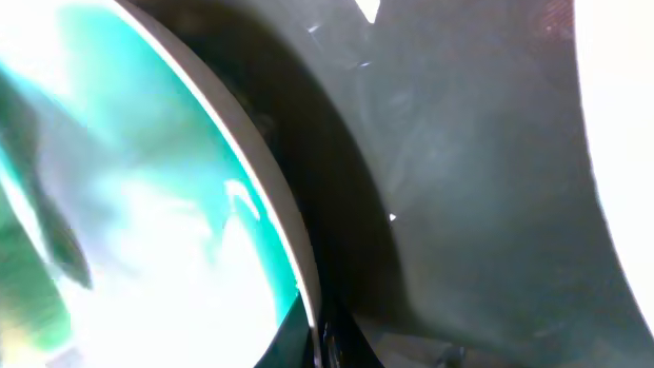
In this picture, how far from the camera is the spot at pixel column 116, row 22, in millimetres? Roughly 85mm.
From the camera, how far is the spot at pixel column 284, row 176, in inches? Roughly 3.4in.
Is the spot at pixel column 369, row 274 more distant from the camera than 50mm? Yes.
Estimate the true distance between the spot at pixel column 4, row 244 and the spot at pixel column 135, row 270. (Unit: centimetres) Roughly 7.1cm.
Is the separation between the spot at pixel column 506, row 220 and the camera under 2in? No.
